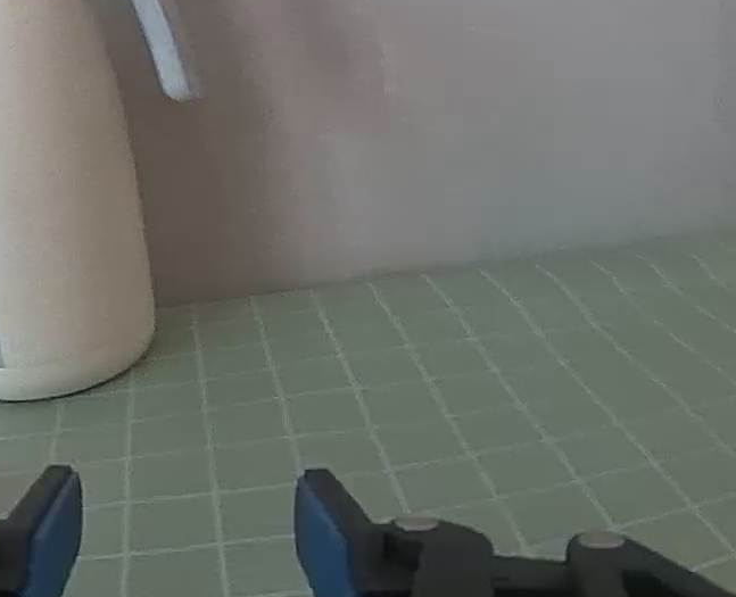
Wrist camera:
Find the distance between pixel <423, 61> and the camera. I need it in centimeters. It's roughly 53 centimeters from the lens.
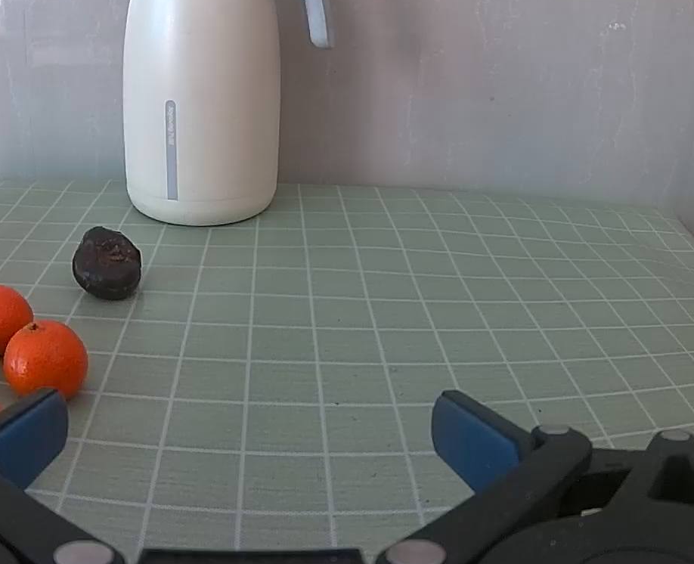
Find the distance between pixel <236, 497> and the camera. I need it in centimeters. It's roughly 22 centimeters from the lens.
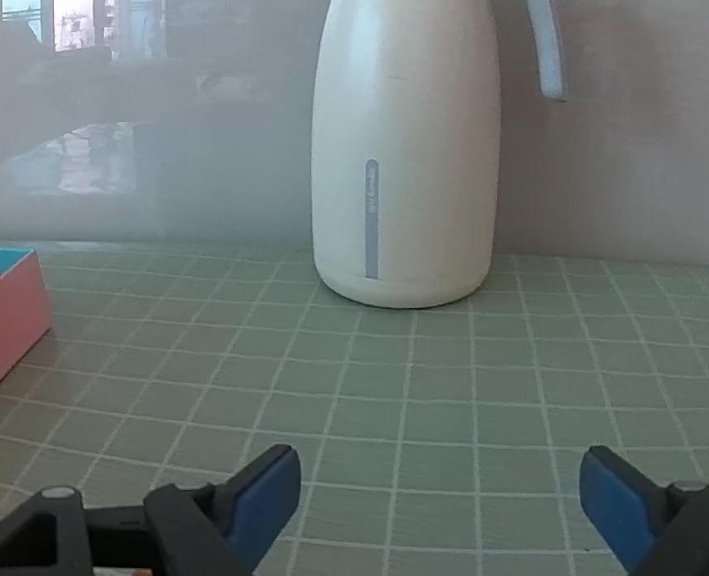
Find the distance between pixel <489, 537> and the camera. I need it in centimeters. It's roughly 23 centimeters from the lens.
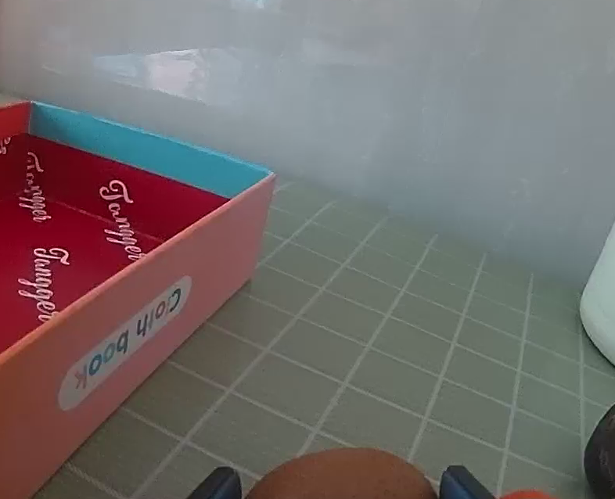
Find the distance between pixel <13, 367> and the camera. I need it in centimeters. It's roughly 13 centimeters from the lens.
